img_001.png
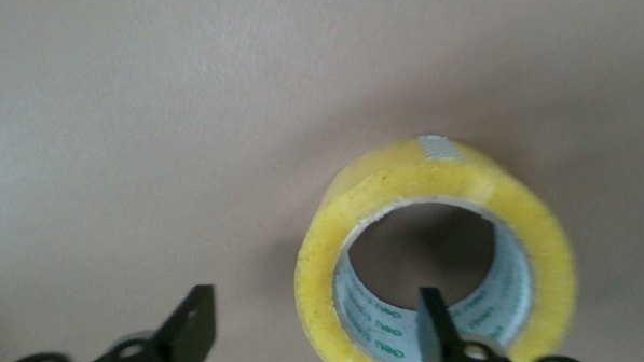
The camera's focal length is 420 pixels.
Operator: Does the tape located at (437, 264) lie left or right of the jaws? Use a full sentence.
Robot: Aligning the TCP with the tape located at (437, 264) requires a shift to the right.
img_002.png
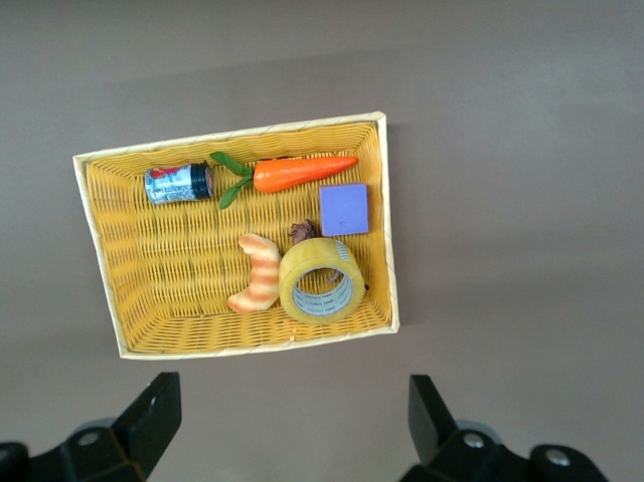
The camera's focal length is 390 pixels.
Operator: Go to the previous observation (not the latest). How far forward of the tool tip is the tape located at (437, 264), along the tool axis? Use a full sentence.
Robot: The fingertips would draw even with the tape located at (437, 264) after a forward move of 4.9 centimeters.
